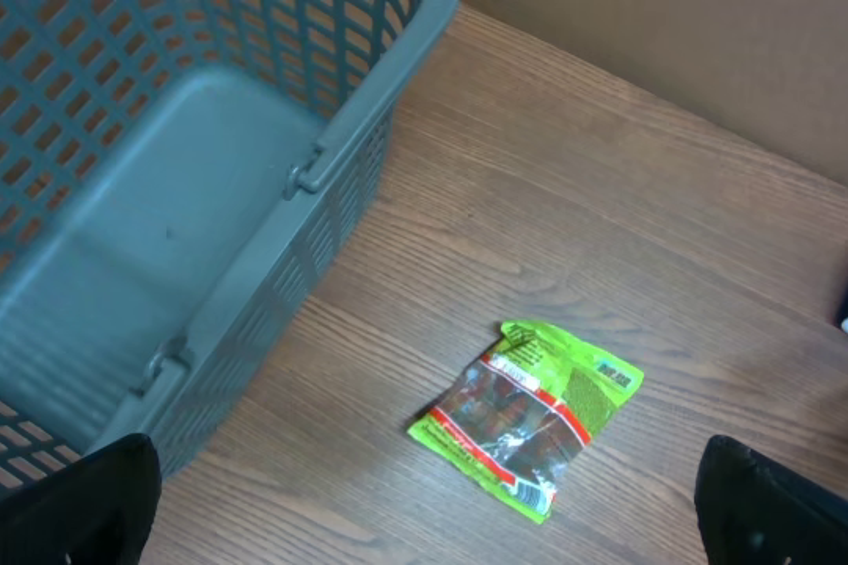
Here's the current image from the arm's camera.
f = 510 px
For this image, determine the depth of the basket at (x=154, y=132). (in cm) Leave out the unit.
50.8
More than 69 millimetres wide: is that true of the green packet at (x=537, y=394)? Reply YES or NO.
YES
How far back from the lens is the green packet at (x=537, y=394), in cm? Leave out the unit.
44.3
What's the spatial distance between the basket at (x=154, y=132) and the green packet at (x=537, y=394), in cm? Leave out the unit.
44.9
